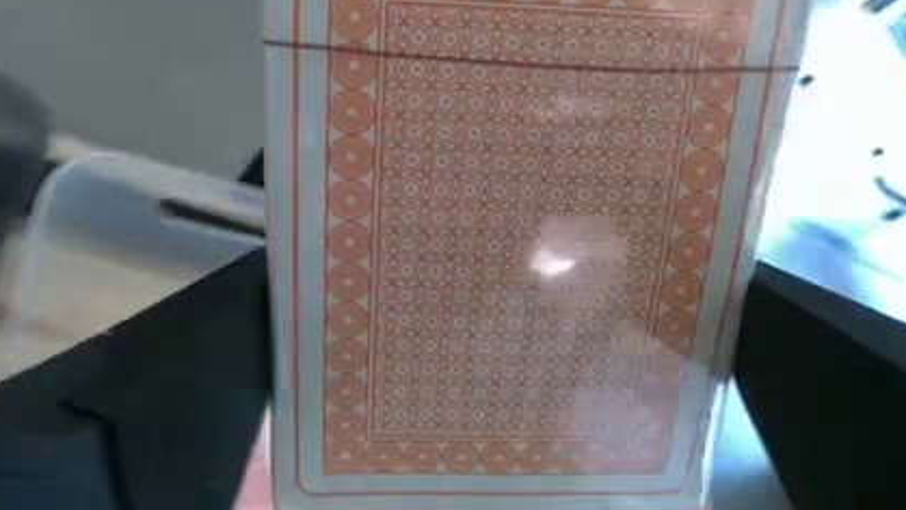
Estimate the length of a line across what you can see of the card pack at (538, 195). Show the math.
Physical size ≈ 6.4 cm
Opposite edges: (267, 180), (761, 208)
Size in the image = √((761 − 267)² + (208 − 180)²) = 495 px
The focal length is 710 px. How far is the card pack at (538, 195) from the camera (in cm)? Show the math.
Distance = focal length × physical size / size in the image = 710 × 6.4 / 495 = 9.2 cm
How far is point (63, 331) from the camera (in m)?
0.265
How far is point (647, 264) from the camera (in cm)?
9.4
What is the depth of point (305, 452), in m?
0.099
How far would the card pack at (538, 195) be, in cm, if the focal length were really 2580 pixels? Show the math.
Distance = focal length × physical size / size in the image = 2580 × 6.4 / 495 = 33.4 cm
